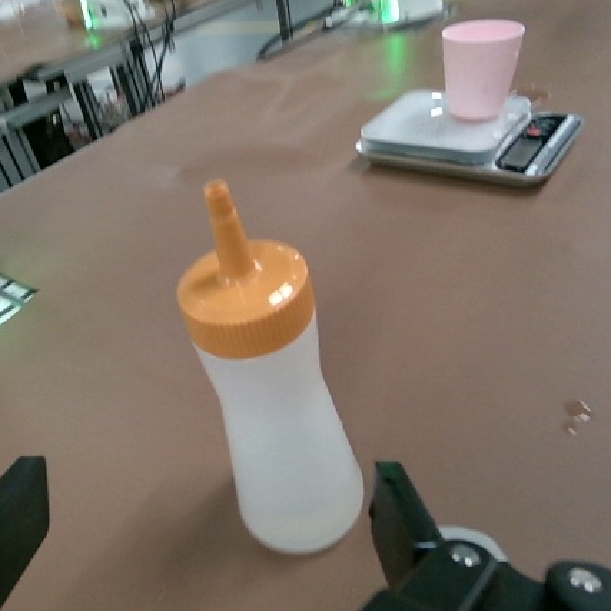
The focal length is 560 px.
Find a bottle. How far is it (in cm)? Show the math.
Pixel: (274, 405)
Edges: (210, 383), (320, 350)
Size in pixels = √((320 − 210)² + (383 − 350)²) = 115 px
Physical size ≈ 5.5 cm
Depth = focal length × physical size / size in pixels = 560 × 5.5 / 115 = 26.8 cm
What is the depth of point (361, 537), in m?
0.291
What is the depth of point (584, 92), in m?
0.676
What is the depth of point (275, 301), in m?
0.221
